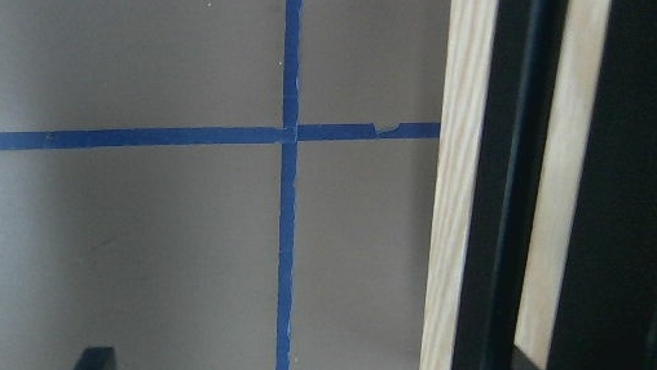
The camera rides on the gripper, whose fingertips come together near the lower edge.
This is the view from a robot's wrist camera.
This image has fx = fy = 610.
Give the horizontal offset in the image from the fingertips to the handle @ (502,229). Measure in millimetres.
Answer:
36 millimetres to the right.
